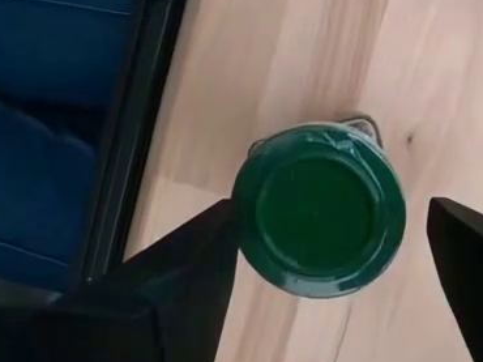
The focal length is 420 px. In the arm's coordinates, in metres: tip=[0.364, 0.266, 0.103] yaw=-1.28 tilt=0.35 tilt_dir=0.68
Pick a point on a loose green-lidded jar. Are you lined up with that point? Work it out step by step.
Loose green-lidded jar: at (319, 213)
Going straight down, the gripper lands at: (339, 216)
Error right in the picture: about -0.005 m
Error up in the picture: about 0.002 m
Picture right, in the arm's axes = (cos(yaw), sin(yaw)) = (cos(-1.28), sin(-1.28)) = (0.287, -0.958)
Picture up, in the arm's axes = (-sin(yaw), cos(yaw)) = (0.958, 0.287)
Move = error right * picture right + error up * picture up = -0.005 * (0.287, -0.958) + 0.002 * (0.958, 0.287) = (0.000, 0.005) m
Target = tip + move = (0.364, 0.266) + (0.000, 0.005) = (0.364, 0.271) m
Distance to move = sqrt(0.000^2 + 0.005^2) = 0.005 m
Lined up (within 0.02 m)? 0.005 < 0.02, so yes
